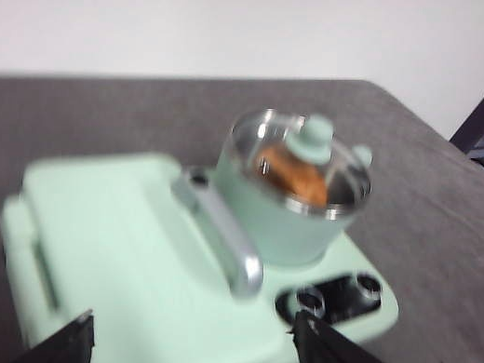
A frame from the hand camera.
Input: Hey, how wide's the mint-green knob near 309,143?
Output: I'd put it at 4.3 cm.
Input: What is the distance between the camera and the mint-green knob near 309,143?
Output: Approximately 41.4 cm.
